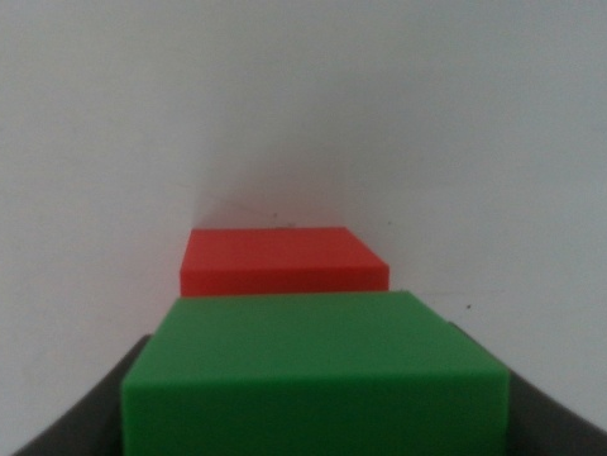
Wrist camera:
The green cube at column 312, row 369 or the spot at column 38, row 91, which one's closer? The green cube at column 312, row 369.
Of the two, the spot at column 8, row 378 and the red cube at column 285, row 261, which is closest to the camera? The red cube at column 285, row 261.
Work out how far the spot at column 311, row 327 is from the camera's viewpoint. ~110 mm.
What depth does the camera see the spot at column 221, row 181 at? ~173 mm.
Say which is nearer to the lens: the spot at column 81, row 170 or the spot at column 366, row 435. The spot at column 366, row 435.
